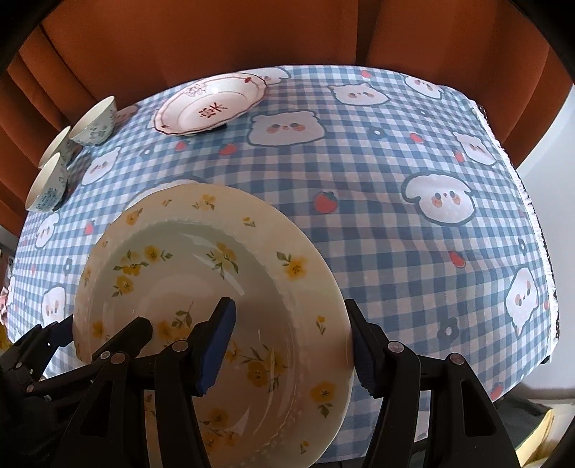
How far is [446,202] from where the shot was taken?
0.689 ft

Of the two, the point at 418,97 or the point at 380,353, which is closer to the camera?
the point at 380,353

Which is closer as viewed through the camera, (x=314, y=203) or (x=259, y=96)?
(x=314, y=203)

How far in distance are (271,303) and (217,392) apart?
2.65 inches

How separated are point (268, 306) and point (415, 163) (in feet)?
0.836

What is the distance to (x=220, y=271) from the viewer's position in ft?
0.407

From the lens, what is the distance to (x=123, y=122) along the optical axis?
32.5 centimetres

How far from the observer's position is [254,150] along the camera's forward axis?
248 millimetres

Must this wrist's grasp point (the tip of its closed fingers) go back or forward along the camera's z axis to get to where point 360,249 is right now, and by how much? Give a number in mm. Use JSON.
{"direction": "forward", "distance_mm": 65}

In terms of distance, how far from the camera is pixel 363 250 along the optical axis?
19.3 cm

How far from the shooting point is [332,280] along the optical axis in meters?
0.096

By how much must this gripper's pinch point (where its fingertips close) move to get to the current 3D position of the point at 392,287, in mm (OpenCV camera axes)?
(95, 0, 51)

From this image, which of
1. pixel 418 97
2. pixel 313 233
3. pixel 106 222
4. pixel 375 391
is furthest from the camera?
pixel 418 97

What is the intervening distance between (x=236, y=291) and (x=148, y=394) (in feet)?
0.341

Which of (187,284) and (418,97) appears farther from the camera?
(418,97)

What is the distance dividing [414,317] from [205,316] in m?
0.172

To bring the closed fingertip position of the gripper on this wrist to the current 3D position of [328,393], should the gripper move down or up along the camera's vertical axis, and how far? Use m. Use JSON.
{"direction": "down", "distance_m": 0.026}

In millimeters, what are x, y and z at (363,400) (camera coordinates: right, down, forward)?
(65, 129, 145)

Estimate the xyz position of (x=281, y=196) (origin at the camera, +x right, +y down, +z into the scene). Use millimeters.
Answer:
(-5, -51, 219)

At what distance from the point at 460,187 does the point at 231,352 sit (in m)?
0.316

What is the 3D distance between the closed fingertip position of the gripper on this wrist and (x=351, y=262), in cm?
8.7

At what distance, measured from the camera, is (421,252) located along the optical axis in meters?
0.188

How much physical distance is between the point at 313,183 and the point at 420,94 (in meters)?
0.347

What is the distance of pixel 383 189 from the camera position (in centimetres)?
21.9

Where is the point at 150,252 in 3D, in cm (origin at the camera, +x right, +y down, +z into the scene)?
(-9.1, 0.4, 12.8)

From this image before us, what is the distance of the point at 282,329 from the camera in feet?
0.319

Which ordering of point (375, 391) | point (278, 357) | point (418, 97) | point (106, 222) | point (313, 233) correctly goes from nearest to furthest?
point (375, 391), point (278, 357), point (313, 233), point (106, 222), point (418, 97)
